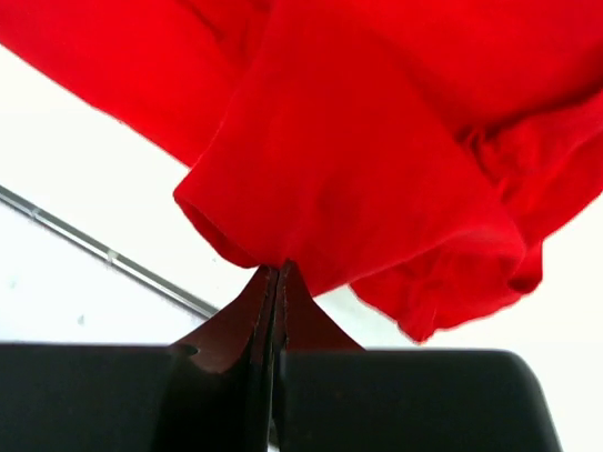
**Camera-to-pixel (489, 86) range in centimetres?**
21.8 cm

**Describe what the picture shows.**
A dark gripper reaches toward a crumpled piece of red fabric lying on a white surface, with a thin grey strip running diagonally at the left.

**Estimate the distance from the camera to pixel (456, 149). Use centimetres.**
22.0 cm

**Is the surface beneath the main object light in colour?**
Yes, the surface is white.

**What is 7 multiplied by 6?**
It is 42.

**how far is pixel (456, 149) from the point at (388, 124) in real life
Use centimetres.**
3.7 cm

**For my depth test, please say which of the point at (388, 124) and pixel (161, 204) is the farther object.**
pixel (161, 204)

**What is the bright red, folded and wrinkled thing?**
It is a piece of cloth.

